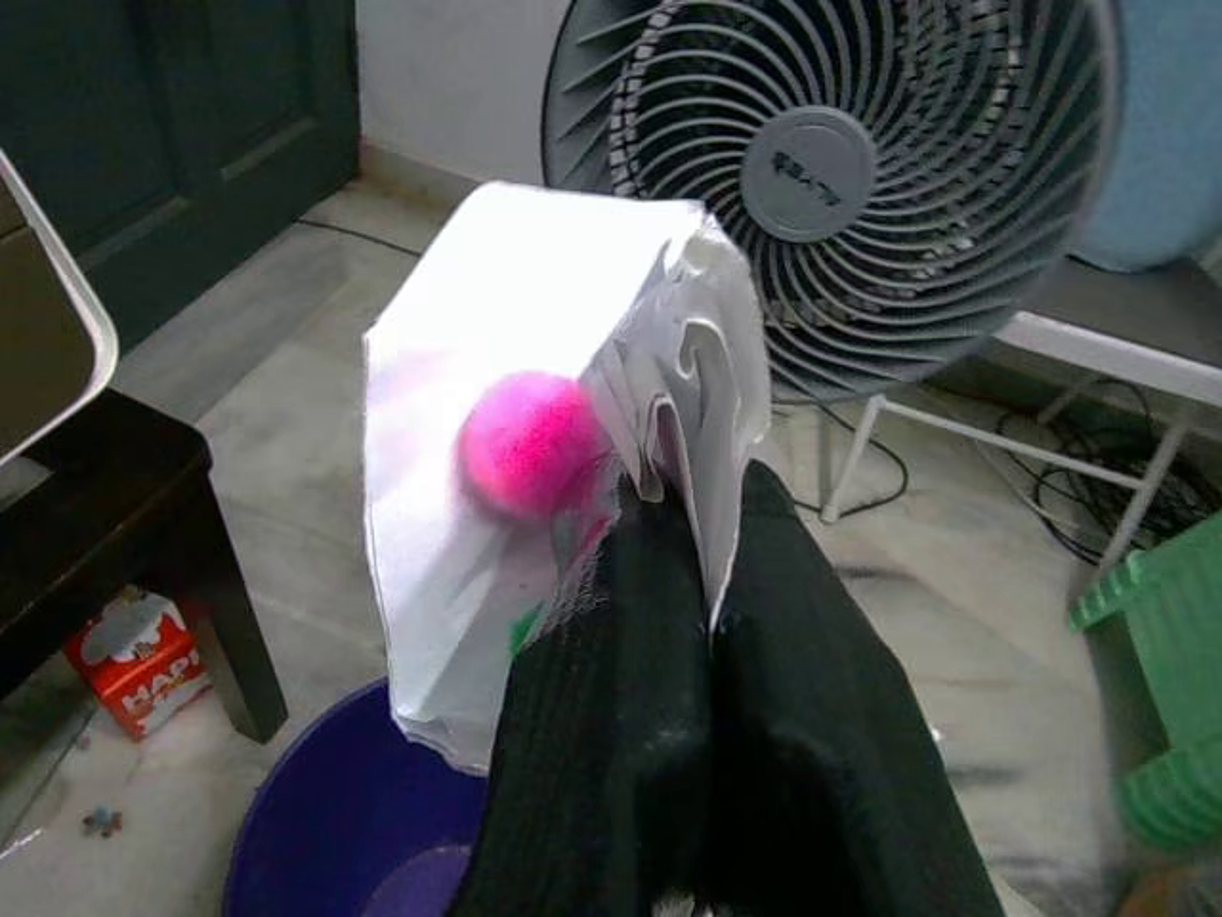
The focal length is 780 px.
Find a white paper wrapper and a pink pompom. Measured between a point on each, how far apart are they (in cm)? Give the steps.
White paper wrapper: pixel (625, 297), depth ≈ 12.3 cm
Pink pompom: pixel (531, 438), depth ≈ 11.1 cm
Gap across the image ≈ 2.6 cm
Depth gap = 12.3 - 11.1 = 1.2 cm
Straight-line distance = sqrt(gap across the image^2 + depth gap^2) = sqrt(2.6^2 + 1.2^2) = 2.9 cm
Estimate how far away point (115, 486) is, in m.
0.473
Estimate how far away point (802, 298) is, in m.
0.402
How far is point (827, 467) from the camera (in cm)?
118.0
